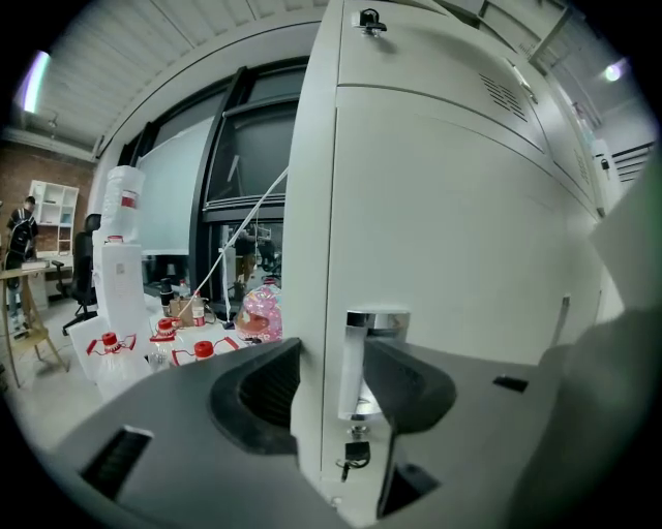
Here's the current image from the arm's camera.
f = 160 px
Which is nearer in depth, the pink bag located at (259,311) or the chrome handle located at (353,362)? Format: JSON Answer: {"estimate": "chrome handle"}
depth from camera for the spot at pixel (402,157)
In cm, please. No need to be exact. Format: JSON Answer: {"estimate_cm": 10}
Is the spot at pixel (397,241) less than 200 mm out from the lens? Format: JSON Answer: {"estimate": true}
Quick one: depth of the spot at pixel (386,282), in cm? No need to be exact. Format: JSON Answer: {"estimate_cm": 10}
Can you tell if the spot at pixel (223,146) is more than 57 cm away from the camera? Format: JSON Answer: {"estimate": true}
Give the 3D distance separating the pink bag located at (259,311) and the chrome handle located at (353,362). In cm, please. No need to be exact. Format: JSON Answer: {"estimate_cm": 63}
